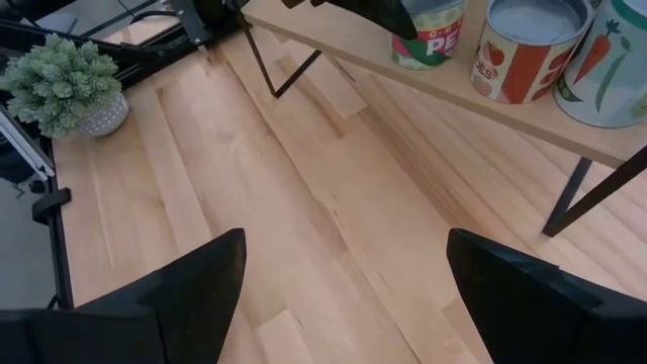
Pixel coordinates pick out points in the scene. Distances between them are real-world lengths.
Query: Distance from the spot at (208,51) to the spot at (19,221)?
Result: approximately 16.2 in
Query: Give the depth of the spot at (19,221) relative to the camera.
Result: approximately 19.9 in
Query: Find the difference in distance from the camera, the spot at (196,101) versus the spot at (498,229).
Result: approximately 7.2 in
